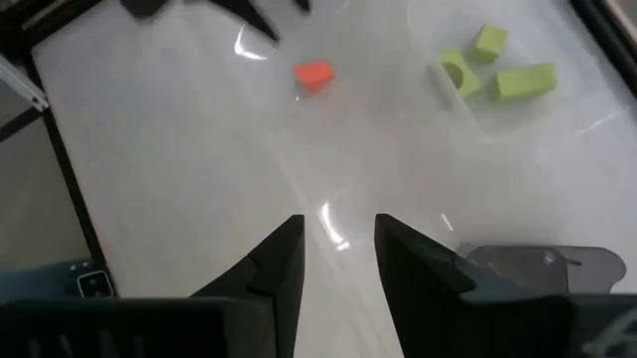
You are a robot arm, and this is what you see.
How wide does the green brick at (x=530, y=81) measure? Close to 1.3 inches.
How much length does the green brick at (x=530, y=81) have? I'd put the green brick at (x=530, y=81) at 2.5 inches.
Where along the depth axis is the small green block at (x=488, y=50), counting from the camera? Looks like 14.7 inches.
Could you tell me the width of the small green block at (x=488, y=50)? Probably around 1.2 inches.
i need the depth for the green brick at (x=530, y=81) The depth is 14.2 inches.
